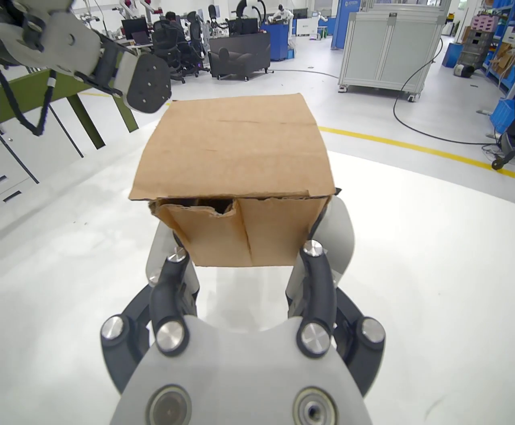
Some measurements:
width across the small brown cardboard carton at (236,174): 3.1 inches.
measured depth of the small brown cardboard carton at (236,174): 3.0 inches.
